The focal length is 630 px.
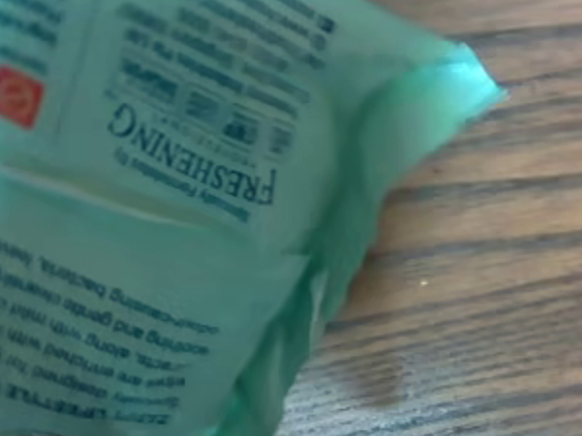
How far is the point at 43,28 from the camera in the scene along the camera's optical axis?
0.262 feet

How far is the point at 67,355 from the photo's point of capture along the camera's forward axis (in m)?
0.082

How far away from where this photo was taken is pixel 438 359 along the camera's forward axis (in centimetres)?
10.5

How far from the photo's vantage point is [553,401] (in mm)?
109

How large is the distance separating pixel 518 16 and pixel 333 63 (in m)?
0.029

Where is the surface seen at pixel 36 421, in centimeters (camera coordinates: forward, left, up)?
(8.4, 3.5, -2.8)

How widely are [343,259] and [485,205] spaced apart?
0.082 feet

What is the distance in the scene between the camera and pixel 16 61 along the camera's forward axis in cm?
8.0

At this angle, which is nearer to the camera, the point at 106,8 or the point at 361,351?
the point at 106,8

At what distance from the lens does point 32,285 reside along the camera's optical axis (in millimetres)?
81

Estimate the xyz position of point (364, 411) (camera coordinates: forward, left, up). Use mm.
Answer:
(107, -13, -34)

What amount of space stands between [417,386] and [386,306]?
0.054 feet

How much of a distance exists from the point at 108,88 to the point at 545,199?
0.067m

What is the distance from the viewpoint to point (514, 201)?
99 mm

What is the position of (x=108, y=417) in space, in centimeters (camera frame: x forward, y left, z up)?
(8.6, 2.5, -2.8)

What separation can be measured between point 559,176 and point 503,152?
0.034 feet

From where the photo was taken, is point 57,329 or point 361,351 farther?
point 361,351

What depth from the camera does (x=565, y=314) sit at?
10.5 centimetres

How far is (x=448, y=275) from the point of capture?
101mm

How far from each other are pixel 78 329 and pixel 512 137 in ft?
0.225
